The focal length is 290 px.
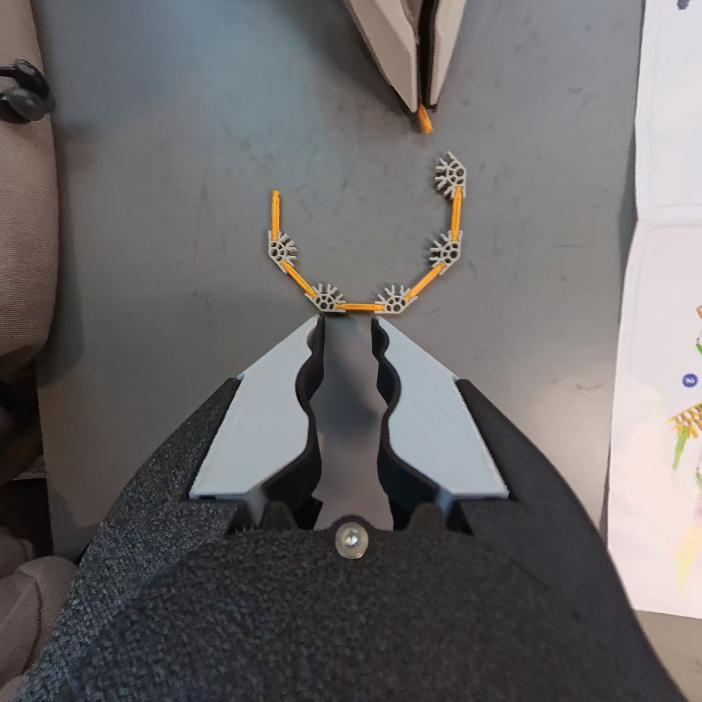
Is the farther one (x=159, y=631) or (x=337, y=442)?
(x=337, y=442)

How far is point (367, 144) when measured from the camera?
0.489 ft

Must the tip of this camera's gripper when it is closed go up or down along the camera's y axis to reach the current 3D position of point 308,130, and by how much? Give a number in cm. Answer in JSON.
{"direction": "up", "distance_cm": 9.9}

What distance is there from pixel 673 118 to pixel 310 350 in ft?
0.637

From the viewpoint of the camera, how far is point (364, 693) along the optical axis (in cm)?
3.7

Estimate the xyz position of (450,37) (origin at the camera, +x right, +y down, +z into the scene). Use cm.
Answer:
(4.0, -12.7, 11.9)

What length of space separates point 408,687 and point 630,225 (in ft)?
0.626

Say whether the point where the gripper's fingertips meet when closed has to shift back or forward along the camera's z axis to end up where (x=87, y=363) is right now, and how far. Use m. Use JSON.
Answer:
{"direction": "forward", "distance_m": 0.023}

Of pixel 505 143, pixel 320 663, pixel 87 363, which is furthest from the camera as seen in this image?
pixel 87 363

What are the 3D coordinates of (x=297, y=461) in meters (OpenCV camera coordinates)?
(-0.012, 0.026, 0.069)

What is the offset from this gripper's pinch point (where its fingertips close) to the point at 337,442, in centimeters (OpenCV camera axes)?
(-0.8, 6.5, 1.2)

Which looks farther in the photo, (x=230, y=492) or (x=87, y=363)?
(x=87, y=363)

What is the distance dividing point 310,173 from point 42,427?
0.222m

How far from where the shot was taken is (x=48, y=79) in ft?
0.534

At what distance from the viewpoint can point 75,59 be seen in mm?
160

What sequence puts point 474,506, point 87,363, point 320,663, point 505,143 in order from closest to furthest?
1. point 320,663
2. point 474,506
3. point 505,143
4. point 87,363

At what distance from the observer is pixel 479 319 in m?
0.151

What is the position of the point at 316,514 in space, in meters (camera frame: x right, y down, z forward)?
(-0.020, 0.094, 0.169)

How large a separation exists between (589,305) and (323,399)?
0.143 m

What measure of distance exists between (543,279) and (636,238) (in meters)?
0.044

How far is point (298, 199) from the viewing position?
15.5 centimetres

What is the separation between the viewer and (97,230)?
0.551 feet

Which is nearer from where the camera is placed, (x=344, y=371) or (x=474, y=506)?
(x=474, y=506)

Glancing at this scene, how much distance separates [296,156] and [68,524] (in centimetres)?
26.1

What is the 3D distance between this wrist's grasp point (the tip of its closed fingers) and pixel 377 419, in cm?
5.4

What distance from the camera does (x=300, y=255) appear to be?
15.8 cm

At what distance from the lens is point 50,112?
16.4 cm
